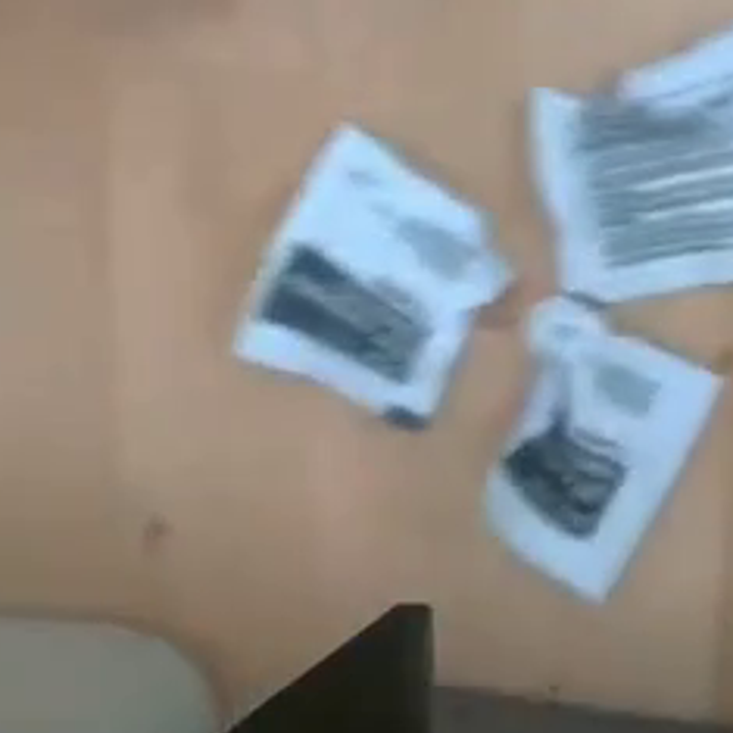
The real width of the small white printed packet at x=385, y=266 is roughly 5 centimeters.
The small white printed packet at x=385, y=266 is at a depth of 22 centimeters.
